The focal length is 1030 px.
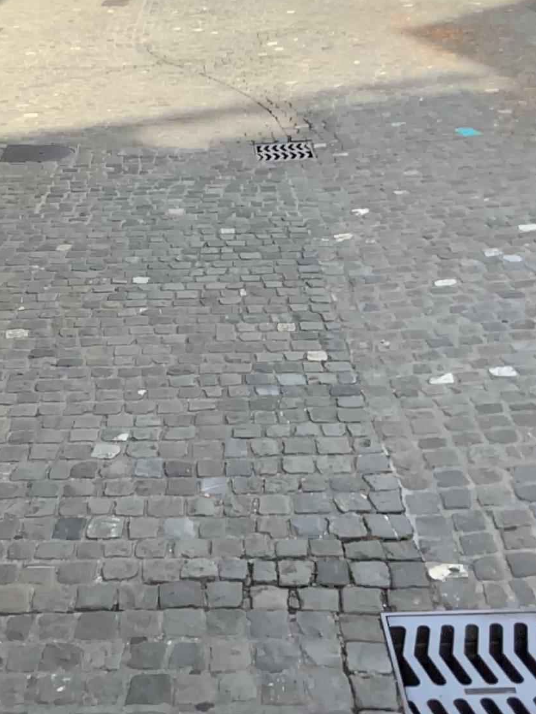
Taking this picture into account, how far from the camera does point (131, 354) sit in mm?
3732

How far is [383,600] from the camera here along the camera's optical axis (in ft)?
8.21

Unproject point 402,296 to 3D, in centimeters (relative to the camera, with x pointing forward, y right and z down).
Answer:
(422, 55, -25)

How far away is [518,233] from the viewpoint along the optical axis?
4823mm

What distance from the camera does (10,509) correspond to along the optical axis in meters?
2.81

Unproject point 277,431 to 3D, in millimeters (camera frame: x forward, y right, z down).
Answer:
(3214, 27, 233)

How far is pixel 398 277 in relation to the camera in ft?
14.5

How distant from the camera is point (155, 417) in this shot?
129 inches

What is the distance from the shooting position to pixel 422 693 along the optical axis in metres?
2.24

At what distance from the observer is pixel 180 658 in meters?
2.29

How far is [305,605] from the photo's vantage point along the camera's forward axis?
2.47 metres

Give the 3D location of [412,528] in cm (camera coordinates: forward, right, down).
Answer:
(276, 38, 45)
